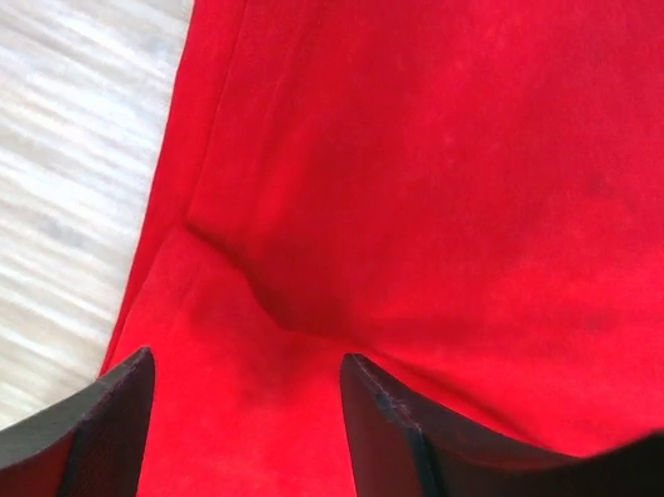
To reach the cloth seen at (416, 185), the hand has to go right.
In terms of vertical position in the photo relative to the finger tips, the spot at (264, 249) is further up.
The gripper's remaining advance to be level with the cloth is 4cm.
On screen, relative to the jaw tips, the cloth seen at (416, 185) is higher.
